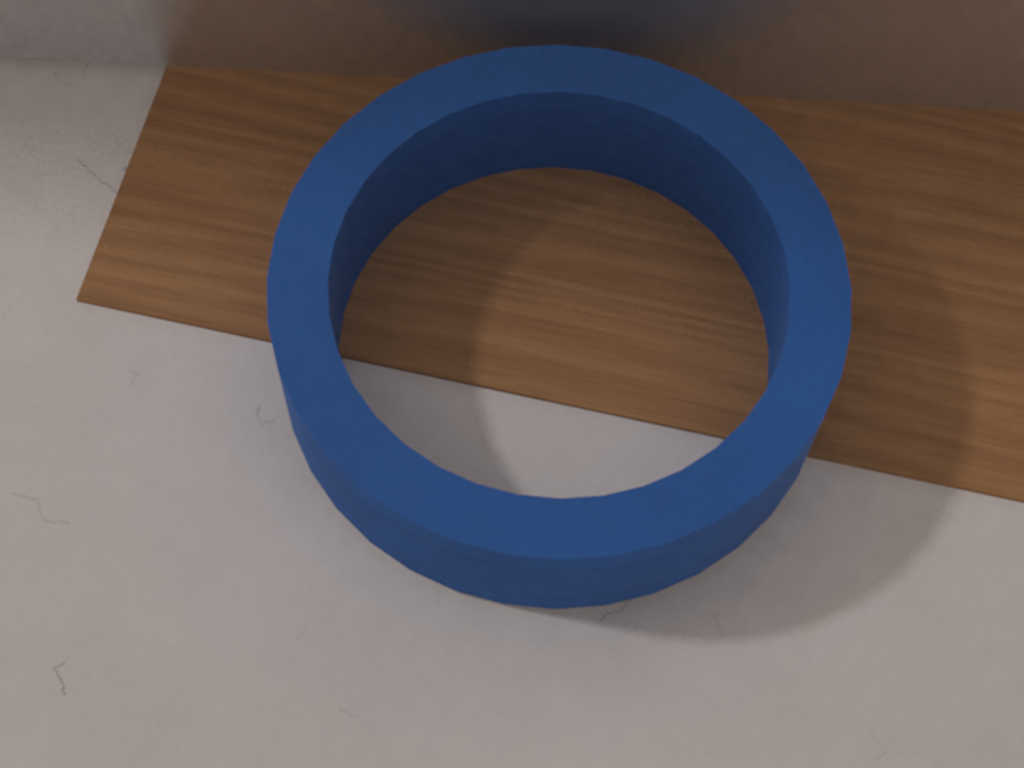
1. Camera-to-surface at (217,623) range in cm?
27.9 centimetres
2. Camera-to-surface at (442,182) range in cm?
31.1 centimetres
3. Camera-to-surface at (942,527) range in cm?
28.9 centimetres
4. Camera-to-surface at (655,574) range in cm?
27.3 centimetres
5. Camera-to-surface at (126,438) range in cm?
29.4 centimetres
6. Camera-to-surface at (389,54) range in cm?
32.0 centimetres
